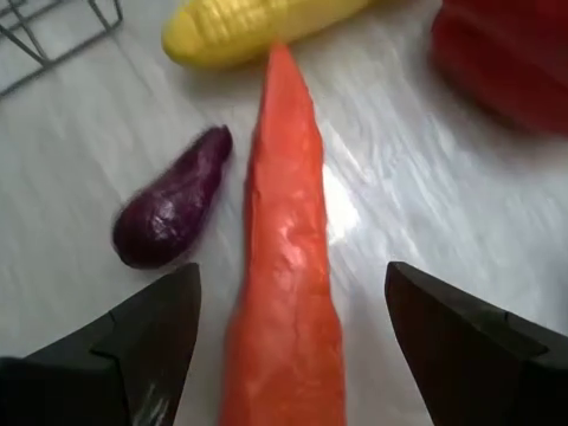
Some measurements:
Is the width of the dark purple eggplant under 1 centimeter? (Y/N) N
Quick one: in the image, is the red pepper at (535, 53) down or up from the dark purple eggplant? up
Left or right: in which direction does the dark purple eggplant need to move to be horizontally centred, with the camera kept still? right
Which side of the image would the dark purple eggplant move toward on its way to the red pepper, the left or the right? right
